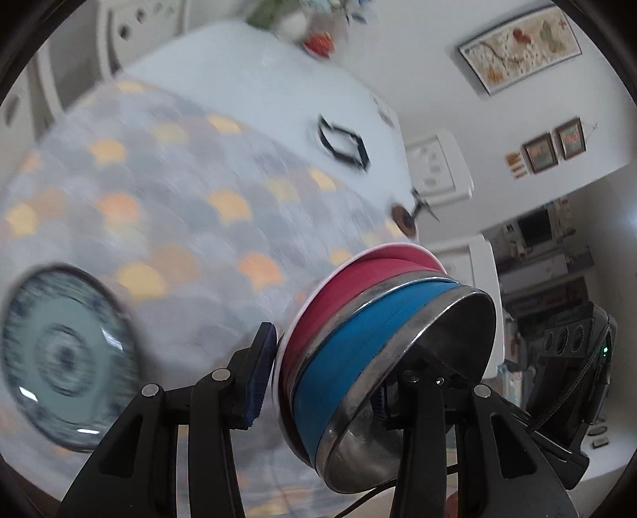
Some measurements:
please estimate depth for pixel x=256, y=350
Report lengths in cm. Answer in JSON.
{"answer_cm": 9.5}
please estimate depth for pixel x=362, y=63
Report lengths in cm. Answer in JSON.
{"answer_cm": 70.3}
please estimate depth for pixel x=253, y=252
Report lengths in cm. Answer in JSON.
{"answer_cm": 29.8}
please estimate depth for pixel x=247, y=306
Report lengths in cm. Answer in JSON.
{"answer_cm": 27.3}
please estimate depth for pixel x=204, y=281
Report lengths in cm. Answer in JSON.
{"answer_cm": 25.0}
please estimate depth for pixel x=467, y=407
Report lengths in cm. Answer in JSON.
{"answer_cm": 6.2}
